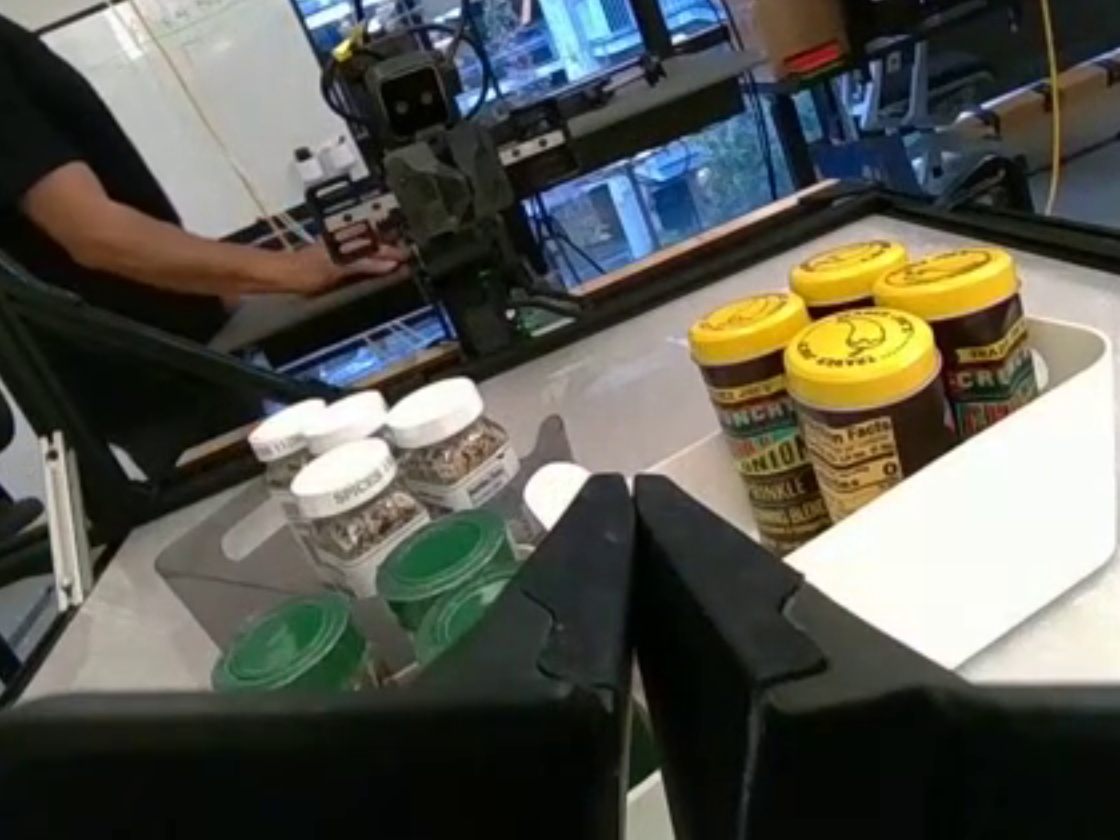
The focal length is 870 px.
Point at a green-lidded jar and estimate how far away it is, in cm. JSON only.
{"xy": [460, 548], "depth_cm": 26.6}
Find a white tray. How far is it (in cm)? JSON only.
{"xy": [969, 548], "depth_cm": 27.6}
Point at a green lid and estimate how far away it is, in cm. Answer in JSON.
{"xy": [300, 649], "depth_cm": 25.5}
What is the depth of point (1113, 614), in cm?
29.1
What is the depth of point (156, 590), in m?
0.619
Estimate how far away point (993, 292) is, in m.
0.294
